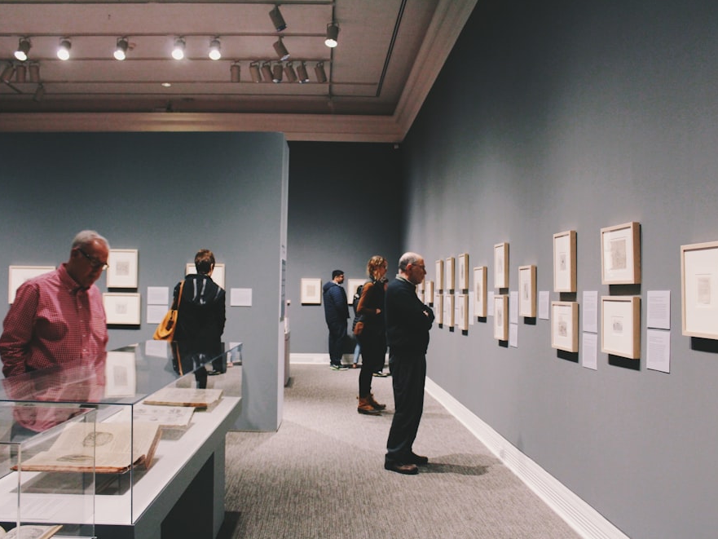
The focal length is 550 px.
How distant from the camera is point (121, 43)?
7594mm

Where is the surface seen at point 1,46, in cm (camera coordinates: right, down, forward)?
(-528, -329, 804)

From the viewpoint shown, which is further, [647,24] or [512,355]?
[512,355]

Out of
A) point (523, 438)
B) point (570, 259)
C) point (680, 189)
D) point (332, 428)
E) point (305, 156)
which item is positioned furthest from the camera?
point (305, 156)

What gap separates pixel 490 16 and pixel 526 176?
6.26 feet

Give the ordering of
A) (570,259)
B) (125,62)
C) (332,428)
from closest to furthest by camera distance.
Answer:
(570,259) → (332,428) → (125,62)

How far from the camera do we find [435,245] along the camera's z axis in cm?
777

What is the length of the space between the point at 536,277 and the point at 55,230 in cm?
489

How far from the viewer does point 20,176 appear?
5851mm

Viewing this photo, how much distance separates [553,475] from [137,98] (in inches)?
383

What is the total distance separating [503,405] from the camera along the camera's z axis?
15.8 ft

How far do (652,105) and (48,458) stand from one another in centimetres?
290

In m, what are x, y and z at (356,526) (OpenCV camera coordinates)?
(-0.02, 1.57, 3.39)

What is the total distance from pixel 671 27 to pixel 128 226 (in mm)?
5114

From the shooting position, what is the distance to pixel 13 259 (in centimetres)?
581

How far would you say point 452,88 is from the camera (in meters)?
6.72

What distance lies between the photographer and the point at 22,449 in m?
1.30

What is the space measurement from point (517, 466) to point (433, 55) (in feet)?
17.8

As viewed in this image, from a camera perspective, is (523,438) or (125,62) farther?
(125,62)

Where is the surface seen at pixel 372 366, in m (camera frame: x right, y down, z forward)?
(0.14, 1.08, 6.19)

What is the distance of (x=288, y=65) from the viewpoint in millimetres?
8298

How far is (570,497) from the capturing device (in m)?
3.49

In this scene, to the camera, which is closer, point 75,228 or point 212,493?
point 212,493
